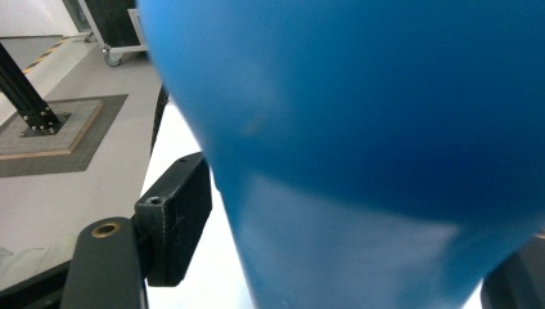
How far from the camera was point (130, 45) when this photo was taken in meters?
1.719

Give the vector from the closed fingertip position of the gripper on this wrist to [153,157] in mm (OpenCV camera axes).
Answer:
(-113, -3, 133)

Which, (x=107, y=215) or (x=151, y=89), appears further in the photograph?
(x=151, y=89)

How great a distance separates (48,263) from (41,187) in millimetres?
1079

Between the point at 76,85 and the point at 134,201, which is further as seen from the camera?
the point at 76,85

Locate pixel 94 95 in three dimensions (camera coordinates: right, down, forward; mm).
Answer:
(-1035, -339, 1617)

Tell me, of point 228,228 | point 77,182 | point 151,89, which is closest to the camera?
point 228,228

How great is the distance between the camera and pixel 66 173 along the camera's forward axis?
1.176m

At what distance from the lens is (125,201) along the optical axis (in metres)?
1.055

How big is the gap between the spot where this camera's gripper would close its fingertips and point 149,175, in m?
0.161

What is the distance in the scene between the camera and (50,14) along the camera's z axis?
7.203 ft

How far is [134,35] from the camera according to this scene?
1677 millimetres

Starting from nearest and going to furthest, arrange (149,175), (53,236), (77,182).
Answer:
(149,175)
(53,236)
(77,182)

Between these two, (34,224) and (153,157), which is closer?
(153,157)

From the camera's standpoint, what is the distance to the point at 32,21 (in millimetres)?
2249

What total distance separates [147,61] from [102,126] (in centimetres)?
72.5

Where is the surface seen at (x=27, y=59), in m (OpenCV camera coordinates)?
(-1.775, -0.684, 2.016)

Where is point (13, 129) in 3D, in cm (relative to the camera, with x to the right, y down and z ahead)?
(-127.8, -12.3, 137.1)

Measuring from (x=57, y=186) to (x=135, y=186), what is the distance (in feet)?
1.089

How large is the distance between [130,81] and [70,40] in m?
1.084

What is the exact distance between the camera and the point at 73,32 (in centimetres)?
228.5

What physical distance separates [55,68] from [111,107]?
0.784 m

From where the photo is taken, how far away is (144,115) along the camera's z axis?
145.2 cm

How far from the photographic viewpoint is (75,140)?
4.247 feet

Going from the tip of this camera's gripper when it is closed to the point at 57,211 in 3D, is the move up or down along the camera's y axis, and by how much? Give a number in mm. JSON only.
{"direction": "down", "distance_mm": 208}

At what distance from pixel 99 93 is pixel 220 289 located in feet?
6.008
